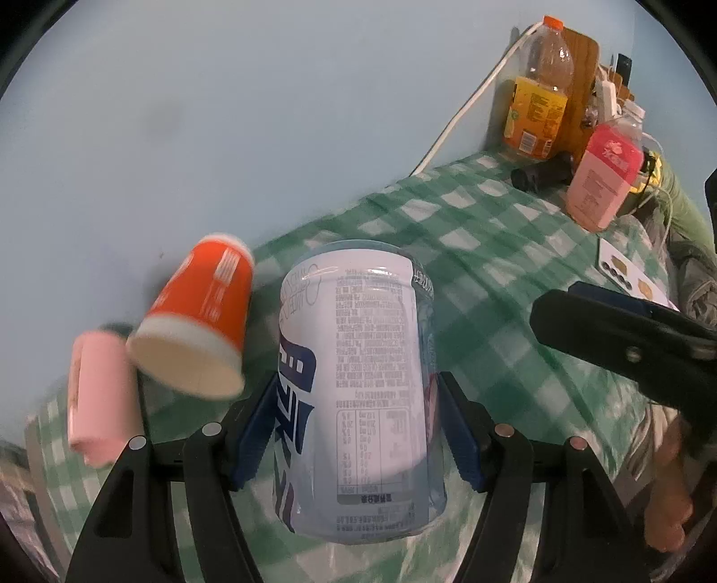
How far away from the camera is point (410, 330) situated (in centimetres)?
8.8

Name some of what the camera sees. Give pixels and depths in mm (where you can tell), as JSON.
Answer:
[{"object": "pink carton", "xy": [602, 180]}, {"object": "orange paper cup", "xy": [196, 318], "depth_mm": 139}, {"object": "orange drink bottle", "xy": [541, 107], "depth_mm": 252}, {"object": "white card", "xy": [627, 272]}, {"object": "green checked tablecloth", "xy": [493, 250], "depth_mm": 251}]

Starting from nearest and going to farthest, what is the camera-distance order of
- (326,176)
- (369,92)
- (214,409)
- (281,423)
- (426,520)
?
(426,520) < (281,423) < (214,409) < (369,92) < (326,176)

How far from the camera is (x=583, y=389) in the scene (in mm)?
170

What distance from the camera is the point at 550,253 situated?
0.813 feet

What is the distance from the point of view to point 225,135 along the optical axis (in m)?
0.17

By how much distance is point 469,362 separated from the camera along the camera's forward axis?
196 millimetres

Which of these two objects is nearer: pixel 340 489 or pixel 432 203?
pixel 340 489

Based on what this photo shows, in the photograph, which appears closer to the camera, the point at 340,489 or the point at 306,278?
the point at 340,489

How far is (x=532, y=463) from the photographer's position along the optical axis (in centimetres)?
5.6

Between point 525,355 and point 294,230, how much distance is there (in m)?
0.25

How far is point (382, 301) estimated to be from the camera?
8.9cm

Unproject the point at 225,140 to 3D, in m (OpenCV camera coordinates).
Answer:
(-0.105, -0.130, 0.176)

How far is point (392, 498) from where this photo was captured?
6.4 cm

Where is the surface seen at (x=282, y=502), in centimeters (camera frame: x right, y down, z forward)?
(-2.4, 6.6, 7.1)

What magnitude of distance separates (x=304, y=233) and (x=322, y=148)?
90 millimetres

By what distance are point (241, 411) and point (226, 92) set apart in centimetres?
21.3

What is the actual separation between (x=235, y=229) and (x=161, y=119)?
13.3cm
